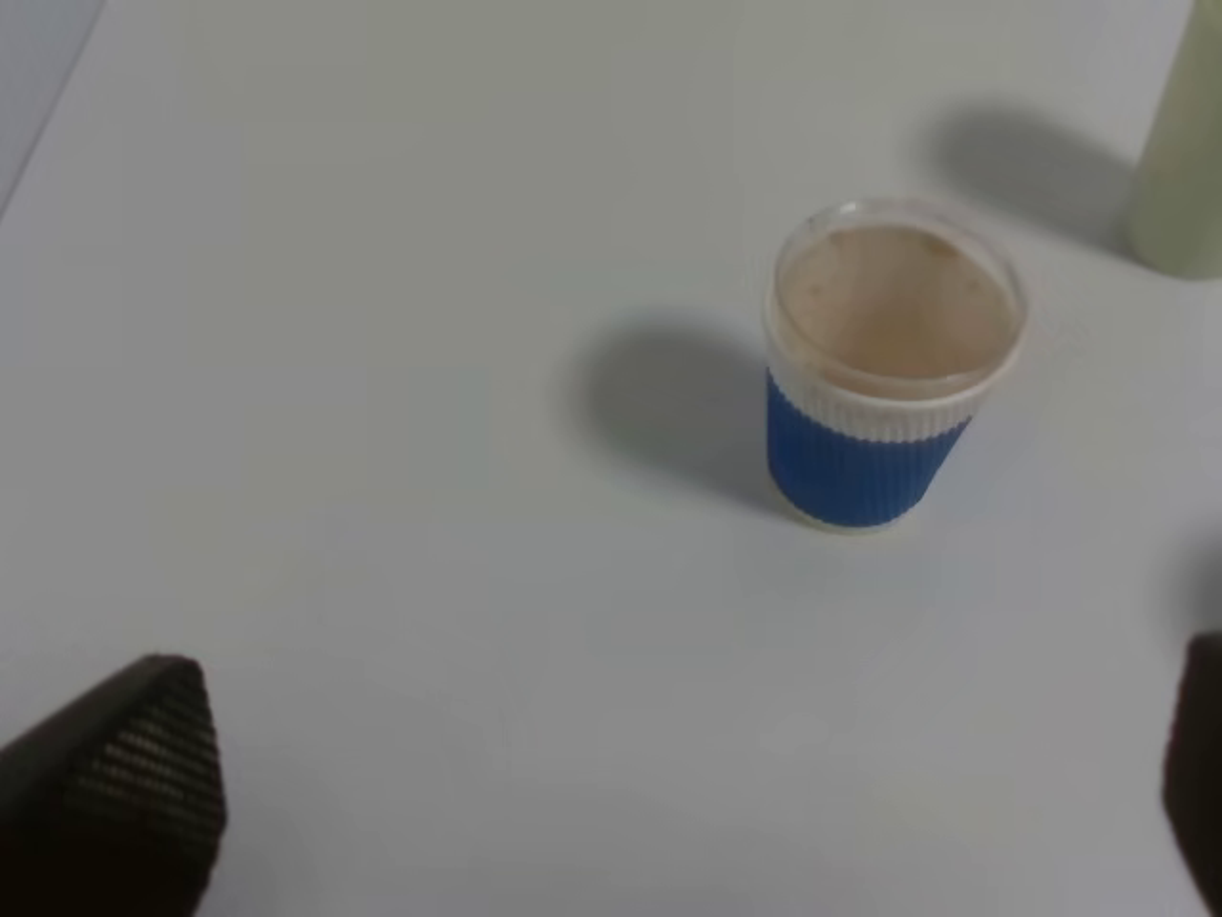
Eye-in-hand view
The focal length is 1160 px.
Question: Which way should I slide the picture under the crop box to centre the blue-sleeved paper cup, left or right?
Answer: left

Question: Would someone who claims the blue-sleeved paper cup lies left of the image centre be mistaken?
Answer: yes

